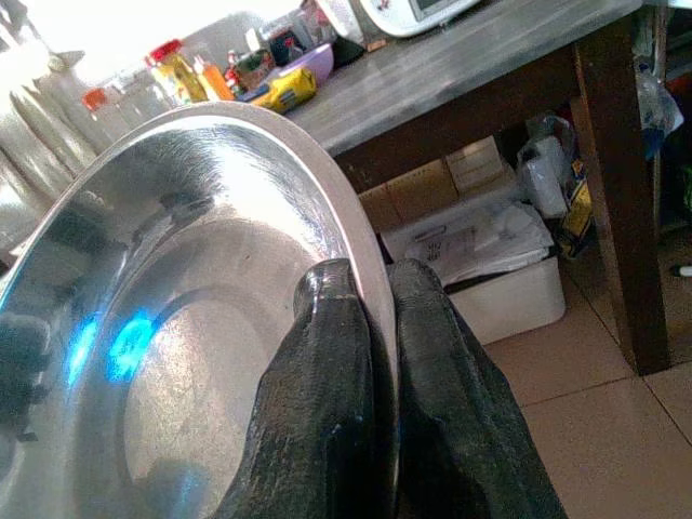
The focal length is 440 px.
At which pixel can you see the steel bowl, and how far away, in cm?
(185, 313), 15.7 cm

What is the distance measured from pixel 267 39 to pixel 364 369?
1159 millimetres

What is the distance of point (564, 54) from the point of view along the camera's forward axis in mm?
505

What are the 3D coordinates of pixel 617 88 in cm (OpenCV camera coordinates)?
(33.1, -20.4, 53.0)

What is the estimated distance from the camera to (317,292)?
81 millimetres

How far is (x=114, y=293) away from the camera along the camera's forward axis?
167 millimetres

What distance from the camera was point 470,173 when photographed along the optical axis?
3.598ft

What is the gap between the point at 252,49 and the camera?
1.098m

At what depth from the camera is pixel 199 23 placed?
108.5 centimetres

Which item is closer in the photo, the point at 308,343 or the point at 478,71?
the point at 308,343

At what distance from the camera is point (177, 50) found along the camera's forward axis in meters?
1.073

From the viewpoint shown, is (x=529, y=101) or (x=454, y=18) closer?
(x=529, y=101)

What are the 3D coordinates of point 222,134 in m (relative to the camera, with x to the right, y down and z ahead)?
(-0.036, -0.035, 0.127)

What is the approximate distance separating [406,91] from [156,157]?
1.651 ft

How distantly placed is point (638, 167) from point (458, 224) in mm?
489

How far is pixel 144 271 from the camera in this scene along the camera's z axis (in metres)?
0.167

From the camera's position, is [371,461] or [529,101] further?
[529,101]

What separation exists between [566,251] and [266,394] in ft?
3.797
